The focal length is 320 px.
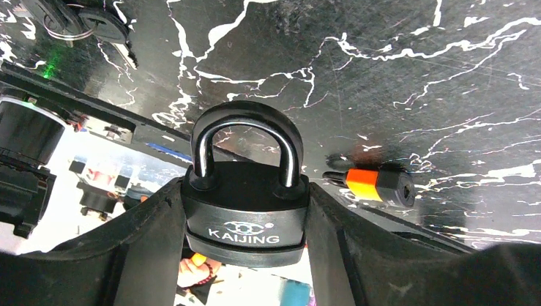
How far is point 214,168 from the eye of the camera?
13.8 centimetres

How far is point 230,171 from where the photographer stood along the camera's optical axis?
142mm

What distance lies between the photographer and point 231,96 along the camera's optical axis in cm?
20.3

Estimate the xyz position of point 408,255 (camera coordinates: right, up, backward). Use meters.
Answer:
(0.028, -0.020, -0.065)

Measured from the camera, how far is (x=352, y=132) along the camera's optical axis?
0.208 metres

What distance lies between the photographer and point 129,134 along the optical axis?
350 mm

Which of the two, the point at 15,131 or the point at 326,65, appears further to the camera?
the point at 15,131

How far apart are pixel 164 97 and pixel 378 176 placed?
17.1 cm

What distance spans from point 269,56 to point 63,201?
108.5 centimetres

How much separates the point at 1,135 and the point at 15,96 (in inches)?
1.59

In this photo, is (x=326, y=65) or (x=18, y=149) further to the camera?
(x=18, y=149)

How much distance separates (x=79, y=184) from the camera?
999mm

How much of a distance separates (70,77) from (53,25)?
10.7cm

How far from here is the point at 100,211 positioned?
3.295 ft

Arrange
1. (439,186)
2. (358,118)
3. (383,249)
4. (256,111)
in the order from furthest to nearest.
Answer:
(439,186) → (358,118) → (256,111) → (383,249)

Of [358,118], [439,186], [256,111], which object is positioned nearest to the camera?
[256,111]

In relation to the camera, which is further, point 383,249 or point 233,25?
point 233,25

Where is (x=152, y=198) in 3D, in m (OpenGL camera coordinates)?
(-0.043, -0.017, -0.112)

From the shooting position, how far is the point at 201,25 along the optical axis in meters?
0.143

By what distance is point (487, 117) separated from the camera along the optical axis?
156 mm

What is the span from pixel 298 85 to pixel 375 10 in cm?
6.4

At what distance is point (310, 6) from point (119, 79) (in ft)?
0.532

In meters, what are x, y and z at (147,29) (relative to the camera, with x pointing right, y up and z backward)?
(-0.062, 0.062, -0.155)
